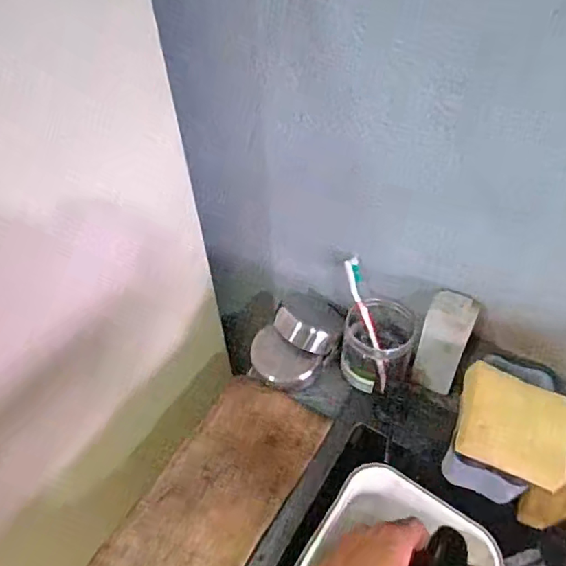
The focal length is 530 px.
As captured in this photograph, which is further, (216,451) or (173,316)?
(173,316)

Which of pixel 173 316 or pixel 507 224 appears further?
pixel 173 316

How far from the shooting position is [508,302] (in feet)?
1.970

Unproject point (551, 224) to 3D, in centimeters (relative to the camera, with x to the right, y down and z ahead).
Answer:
(26.3, -5.7, 51.8)

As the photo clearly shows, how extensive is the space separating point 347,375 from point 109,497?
0.407 metres

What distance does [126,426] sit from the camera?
0.797m

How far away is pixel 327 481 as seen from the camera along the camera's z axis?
644mm

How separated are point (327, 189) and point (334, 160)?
48 millimetres

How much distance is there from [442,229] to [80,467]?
57.8 centimetres

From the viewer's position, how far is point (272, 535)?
1.986ft

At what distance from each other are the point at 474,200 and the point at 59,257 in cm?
46.1

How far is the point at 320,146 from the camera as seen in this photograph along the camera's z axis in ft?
1.950

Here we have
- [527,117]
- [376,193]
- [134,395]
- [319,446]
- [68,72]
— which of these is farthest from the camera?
[134,395]

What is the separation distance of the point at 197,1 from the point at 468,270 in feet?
1.318

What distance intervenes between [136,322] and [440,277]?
416mm

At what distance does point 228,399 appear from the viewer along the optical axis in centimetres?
70.7

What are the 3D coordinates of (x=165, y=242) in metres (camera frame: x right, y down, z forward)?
(-0.163, -0.055, 0.732)

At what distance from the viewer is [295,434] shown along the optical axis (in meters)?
0.678

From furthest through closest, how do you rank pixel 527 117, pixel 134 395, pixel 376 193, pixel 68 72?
pixel 134 395
pixel 376 193
pixel 68 72
pixel 527 117

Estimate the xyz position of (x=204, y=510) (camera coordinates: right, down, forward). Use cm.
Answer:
(-9.1, 26.4, 61.6)

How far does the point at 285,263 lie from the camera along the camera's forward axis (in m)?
0.782

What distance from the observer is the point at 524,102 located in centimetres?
48.1

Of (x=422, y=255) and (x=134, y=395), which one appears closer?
(x=422, y=255)
